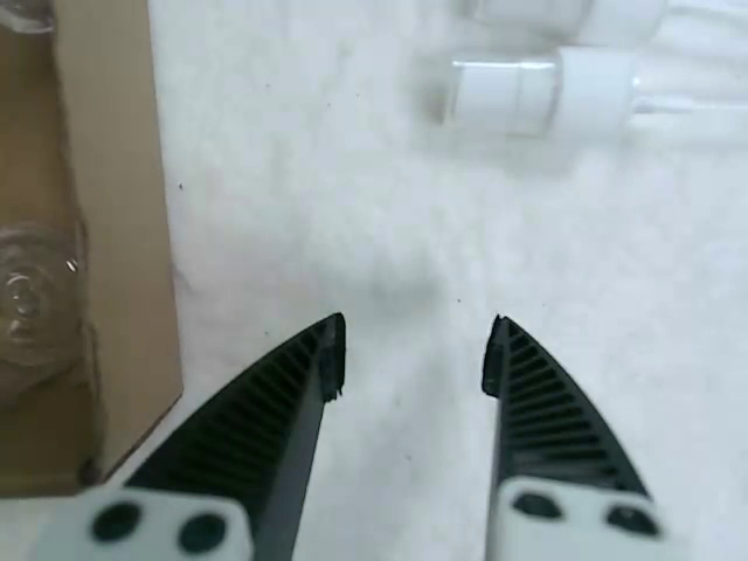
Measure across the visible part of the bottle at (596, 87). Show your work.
Actual span ≈ 2.0 cm
Opposite edges: (596, 48), (596, 140)
Apparent span = 140 - 48 = 92 px
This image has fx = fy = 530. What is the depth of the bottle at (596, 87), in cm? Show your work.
Depth = focal length · actual span / apparent span = 530 · 2.0 / 92 = 11.5 cm
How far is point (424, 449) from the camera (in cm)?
14.8
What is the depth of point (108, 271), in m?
0.097
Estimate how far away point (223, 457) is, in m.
0.085
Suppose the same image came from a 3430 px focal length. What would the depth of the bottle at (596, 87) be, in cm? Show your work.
Depth = focal length · actual span / apparent span = 3430 · 2.0 / 92 = 74.6 cm
